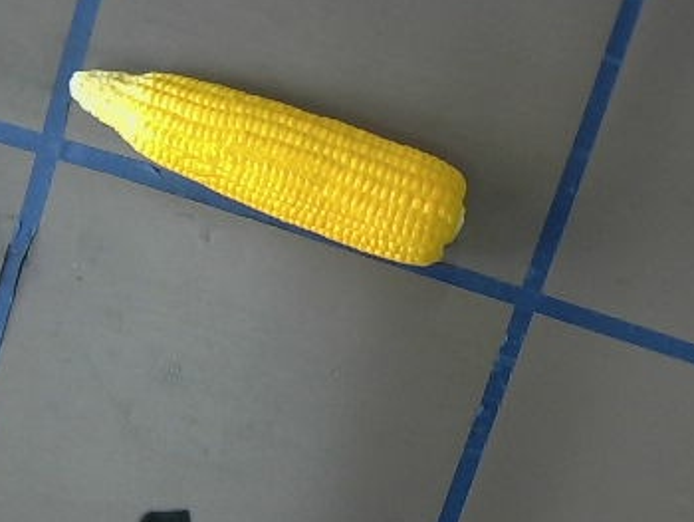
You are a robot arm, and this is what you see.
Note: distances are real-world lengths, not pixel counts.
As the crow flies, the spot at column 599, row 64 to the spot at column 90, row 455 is 314 mm.
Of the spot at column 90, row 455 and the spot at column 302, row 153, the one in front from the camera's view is the spot at column 302, row 153.
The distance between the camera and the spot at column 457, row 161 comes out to 438 mm.
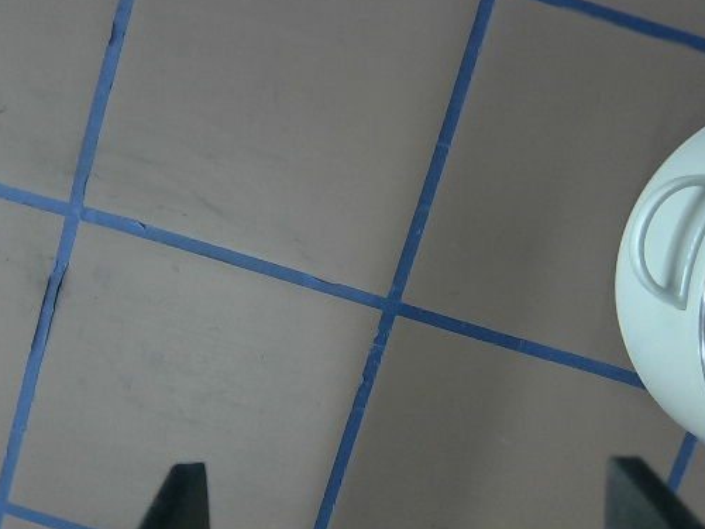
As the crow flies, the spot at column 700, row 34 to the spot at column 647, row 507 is 417 mm.
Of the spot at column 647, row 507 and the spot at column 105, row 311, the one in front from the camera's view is the spot at column 647, row 507.
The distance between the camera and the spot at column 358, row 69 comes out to 452 mm.
